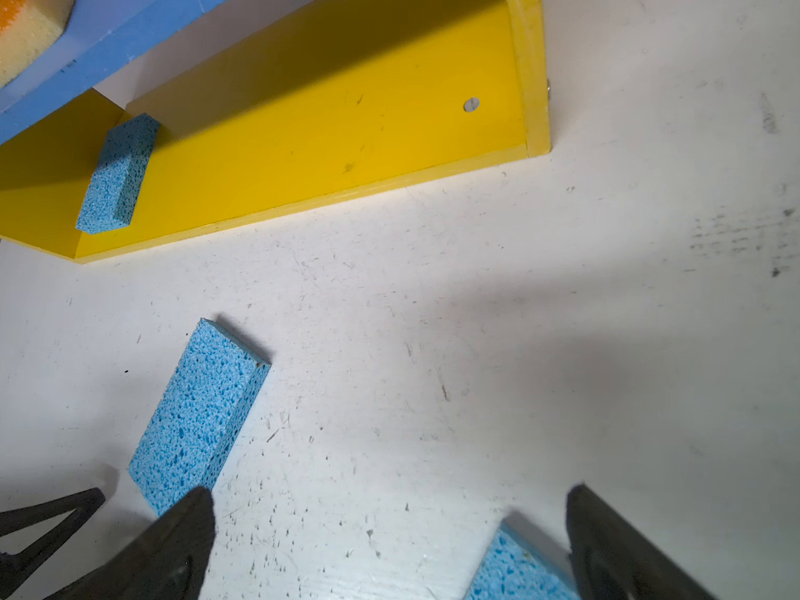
**From the end effector's own viewpoint, up or down to point at the light-blue sponge seen at column 523, row 587?
(a) up (b) down**
b

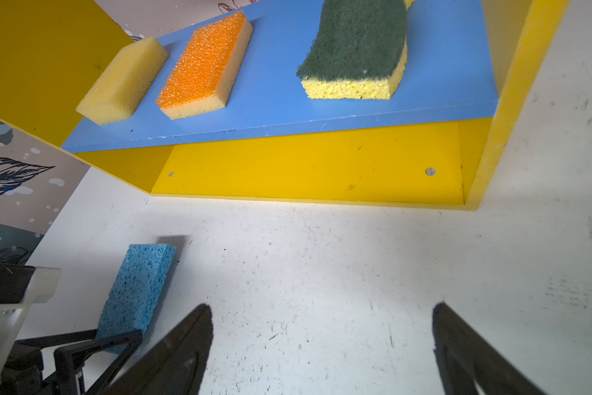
**From the end effector's own viewpoint, up or down to point at the dark-green-on-yellow sponge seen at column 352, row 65?
(a) up (b) down**
a

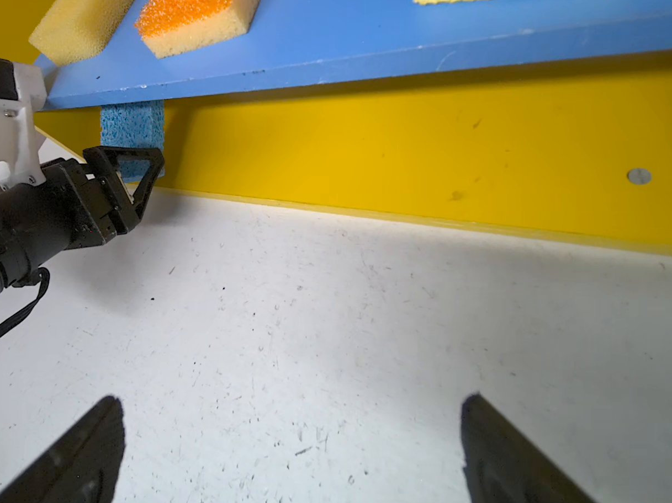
**From the end effector's own viewpoint, up or down to point at the orange-topped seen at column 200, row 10?
(a) down (b) up**
b

